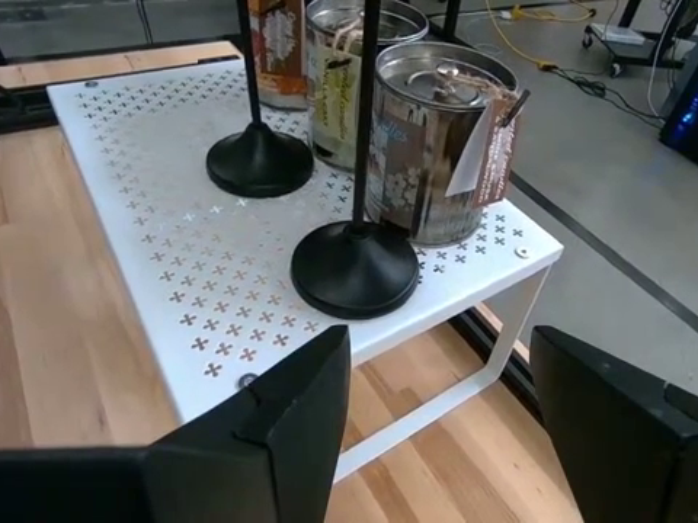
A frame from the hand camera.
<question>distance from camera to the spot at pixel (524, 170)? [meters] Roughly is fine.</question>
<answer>2.19 m</answer>
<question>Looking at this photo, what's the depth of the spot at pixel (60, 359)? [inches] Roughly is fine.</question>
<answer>16 in</answer>
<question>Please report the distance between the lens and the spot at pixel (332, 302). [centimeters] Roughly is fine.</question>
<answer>23 cm</answer>
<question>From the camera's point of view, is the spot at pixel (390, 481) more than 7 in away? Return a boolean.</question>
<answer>true</answer>
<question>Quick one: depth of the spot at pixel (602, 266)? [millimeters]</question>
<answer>1744 mm</answer>
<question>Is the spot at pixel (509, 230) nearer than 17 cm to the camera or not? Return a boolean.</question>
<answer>false</answer>
